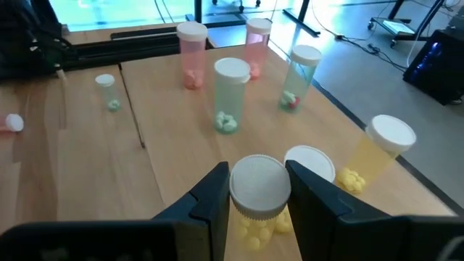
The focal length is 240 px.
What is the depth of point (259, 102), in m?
0.247
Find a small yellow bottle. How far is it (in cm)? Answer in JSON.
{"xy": [388, 137], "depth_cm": 13.9}
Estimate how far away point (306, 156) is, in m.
0.185
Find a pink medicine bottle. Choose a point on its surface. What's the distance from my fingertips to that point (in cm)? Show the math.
Where the fingertips would meet: pixel (259, 170), depth ≈ 10.9 cm
Pink medicine bottle: pixel (192, 31), depth ≈ 20.9 cm
Forward = object depth - fingertip depth = 20.9 - 10.9 = 10.0 cm
Right of the fingertips ≈ -5.0 cm
Down from the fingertips ≈ -10.7 cm
Total distance = sqrt(forward^2 + right^2 + down^2) = sqrt(10.0^2 + (-5.0)^2 + (-10.7)^2) = 15.5 cm
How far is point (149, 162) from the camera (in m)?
0.184
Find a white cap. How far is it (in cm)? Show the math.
Position in the image: (259, 188)
Edges: (260, 155), (260, 219)
Apparent span = 219 - 155 = 64 px
Real span ≈ 2.6 cm
Depth = focal length * real span / apparent span = 240 * 2.6 / 64 = 9.8 cm
